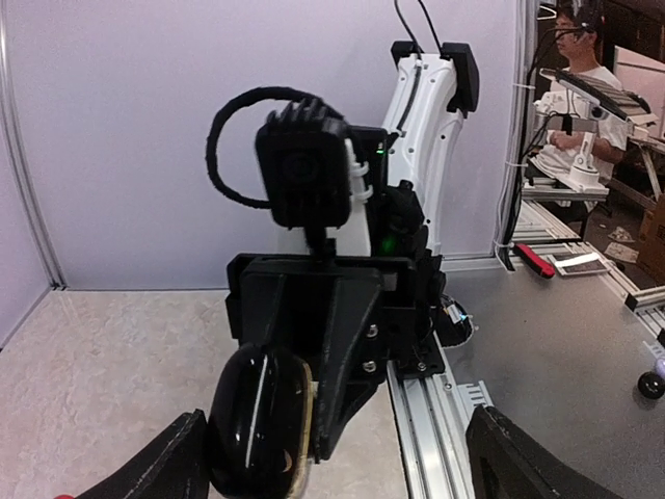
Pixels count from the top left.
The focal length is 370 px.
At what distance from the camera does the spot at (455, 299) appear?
Roughly 609 mm.
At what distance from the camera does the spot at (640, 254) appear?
Roughly 2201 mm.
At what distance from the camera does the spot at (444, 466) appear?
Roughly 351 mm.
